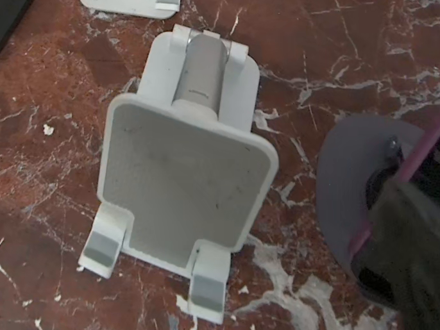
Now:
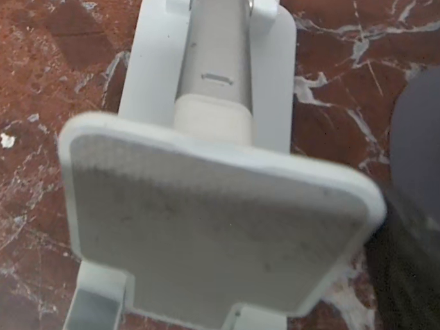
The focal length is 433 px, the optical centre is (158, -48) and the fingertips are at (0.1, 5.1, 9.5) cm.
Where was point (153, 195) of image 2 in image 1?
[154, 147]
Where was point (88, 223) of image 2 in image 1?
[114, 167]
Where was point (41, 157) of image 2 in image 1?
[71, 144]
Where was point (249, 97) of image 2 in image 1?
[217, 109]
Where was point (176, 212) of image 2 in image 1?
[167, 160]
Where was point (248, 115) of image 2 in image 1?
[215, 116]
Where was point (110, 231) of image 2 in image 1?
[125, 175]
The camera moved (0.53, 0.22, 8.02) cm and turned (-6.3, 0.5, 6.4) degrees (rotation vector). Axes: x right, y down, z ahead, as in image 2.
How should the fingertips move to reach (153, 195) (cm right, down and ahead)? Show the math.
Same point in image 1: (154, 147)
Lens distortion: small
Corrected for the turn = (154, 147) rotated by (6.3, -0.5, -6.4) degrees = (169, 92)
Shift in y = 92 - 195 = -103 px
Pixels from centre = 92 - (-48) = 140 px
Depth = (focal length * move down - pixels from centre * move ahead) / shift = (433 * 0.22 - 140 * 8.02) / (-103) = (95.26 - 1122.8) / (-103) = -1027.54 / (-103) = 10.0 cm
Right of the camera ≈ -0.1 cm
Down from the camera ≈ 5.3 cm
Offset = (right, down, depth) - fingertips = (-0.1, 5.3, 10.0) - (0.1, 5.1, 9.5) = (-0.2, 0.2, 0.5) cm
Is that point where the fingertips would close? yes
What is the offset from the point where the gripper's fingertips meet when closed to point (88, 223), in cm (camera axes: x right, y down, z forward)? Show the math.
Same point in image 1: (114, 167)
Lens distortion: small
Corrected for the turn = (114, 167) rotated by (6.3, -0.5, -6.4) degrees = (133, 114)
Shift in y = 114 - 223 = -109 px
Pixels from centre = 114 - (-48) = 162 px
Depth = (focal length * move down - pixels from centre * move ahead) / shift = (433 * 0.22 - 162 * 8.02) / (-109) = (95.26 - 1299.24) / (-109) = -1203.98 / (-109) = 11.0 cm
Right of the camera ≈ -1.8 cm
Down from the camera ≈ 6.4 cm
Offset = (right, down, depth) - fingertips = (-1.8, 6.4, 11.0) - (0.1, 5.1, 9.5) = (-1.9, 1.3, 1.5) cm
Is that point where the fingertips would close? no
